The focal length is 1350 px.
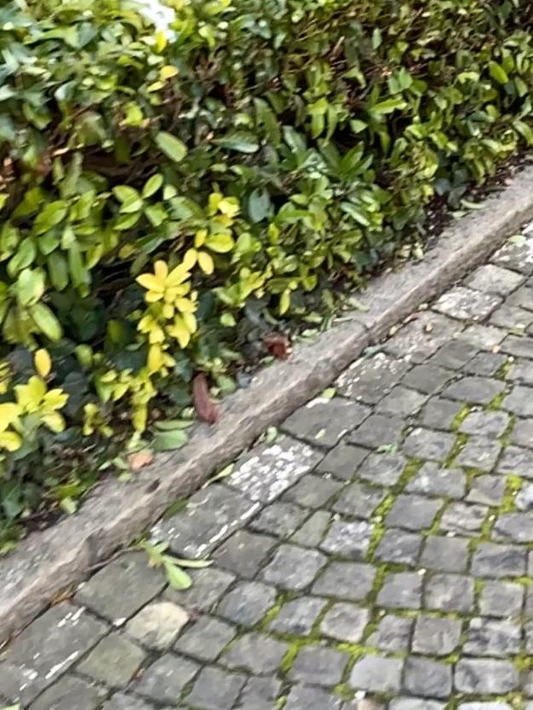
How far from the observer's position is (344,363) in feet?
9.71

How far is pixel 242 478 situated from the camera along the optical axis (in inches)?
104

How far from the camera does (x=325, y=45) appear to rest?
296 centimetres

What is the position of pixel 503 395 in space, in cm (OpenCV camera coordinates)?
(50, 9, 285)

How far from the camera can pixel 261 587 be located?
2370 millimetres

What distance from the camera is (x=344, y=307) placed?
124 inches

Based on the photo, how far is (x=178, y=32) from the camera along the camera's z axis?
257 centimetres

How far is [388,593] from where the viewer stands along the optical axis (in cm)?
233

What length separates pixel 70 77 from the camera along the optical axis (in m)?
2.38

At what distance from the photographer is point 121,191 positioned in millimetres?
2492
